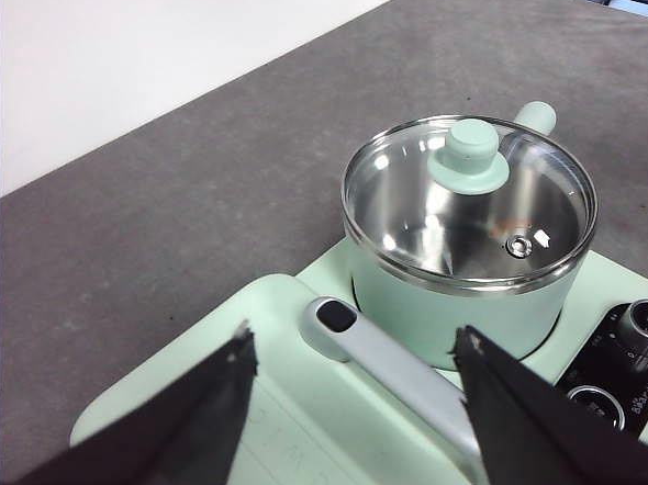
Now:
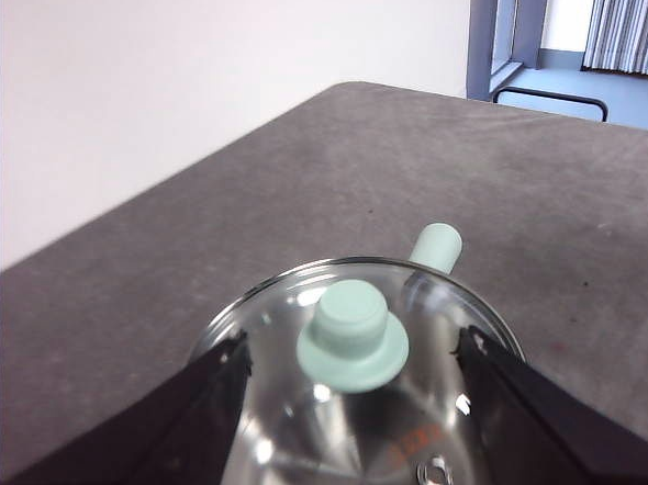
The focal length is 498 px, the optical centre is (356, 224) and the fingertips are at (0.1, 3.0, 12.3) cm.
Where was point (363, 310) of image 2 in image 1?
[482, 137]
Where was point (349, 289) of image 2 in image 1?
[472, 123]
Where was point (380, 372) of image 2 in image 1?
[486, 184]
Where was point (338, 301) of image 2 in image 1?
[464, 130]
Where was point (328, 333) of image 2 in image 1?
[454, 150]
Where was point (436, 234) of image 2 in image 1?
[535, 109]
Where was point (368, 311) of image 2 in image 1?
[485, 138]
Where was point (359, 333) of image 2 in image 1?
[477, 152]
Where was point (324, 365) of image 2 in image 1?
[446, 175]
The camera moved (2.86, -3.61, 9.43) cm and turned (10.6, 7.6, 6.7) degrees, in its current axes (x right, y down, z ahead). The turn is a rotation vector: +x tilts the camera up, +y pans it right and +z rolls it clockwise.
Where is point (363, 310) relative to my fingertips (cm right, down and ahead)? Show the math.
Match in image 1: (482, 137)
Lens distortion: small
Corrected for the turn = (482, 137) rotated by (-10.6, -7.6, -6.7) degrees = (407, 221)
Shift in y = 221 - 310 = -89 px
Pixels from centre = 221 - 224 = -3 px
Depth = (focal length * move down - pixels from centre * move ahead) / shift = (498 * (-3.61) - (-3) * 9.43) / (-89) = (-1797.78 - (-28.29)) / (-89) = -1769.49 / (-89) = 19.9 cm
Right of the camera = (x - centre x) * depth / focal length = (363 - 356) * 19.9 / 498 = 0.3 cm
Down from the camera = (y - centre y) * depth / focal length = (310 - 224) * 19.9 / 498 = 3.4 cm
From the fingertips = (right, down, depth) - fingertips = (0.3, 3.4, 19.9) - (0.1, 3.0, 12.3) = (0.2, 0.4, 7.6) cm
If I closed now, would that point be between the fingertips? no
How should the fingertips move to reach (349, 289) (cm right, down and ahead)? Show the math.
Match in image 1: (472, 123)
Lens distortion: small
Corrected for the turn = (472, 123) rotated by (-10.6, -7.6, -6.7) degrees = (396, 209)
Shift in y = 209 - 289 = -80 px
Pixels from centre = 209 - 224 = -15 px
Depth = (focal length * move down - pixels from centre * move ahead) / shift = (498 * (-3.61) - (-15) * 9.43) / (-80) = (-1797.78 - (-141.45)) / (-80) = -1656.33 / (-80) = 20.7 cm
Right of the camera = (x - centre x) * depth / focal length = (349 - 356) * 20.7 / 498 = -0.3 cm
Down from the camera = (y - centre y) * depth / focal length = (289 - 224) * 20.7 / 498 = 2.7 cm
From the fingertips = (right, down, depth) - fingertips = (-0.3, 2.7, 20.7) - (0.1, 3.0, 12.3) = (-0.4, -0.3, 8.4) cm
If I closed now, would that point be between the fingertips? no
